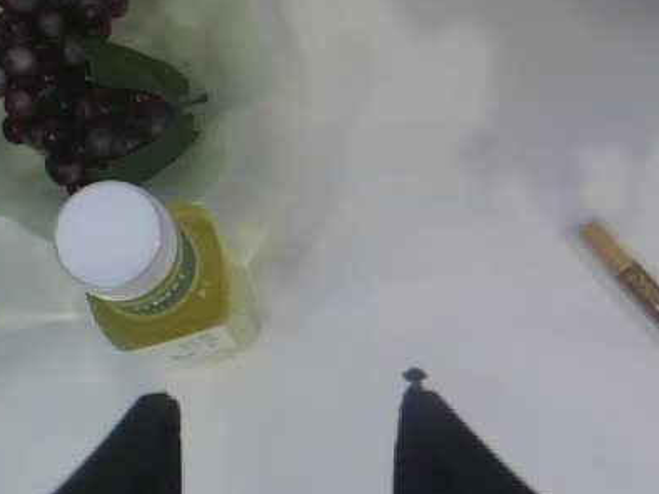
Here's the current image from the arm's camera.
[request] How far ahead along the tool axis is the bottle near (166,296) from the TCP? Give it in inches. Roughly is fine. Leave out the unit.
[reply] 7
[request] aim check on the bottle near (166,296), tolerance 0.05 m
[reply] no
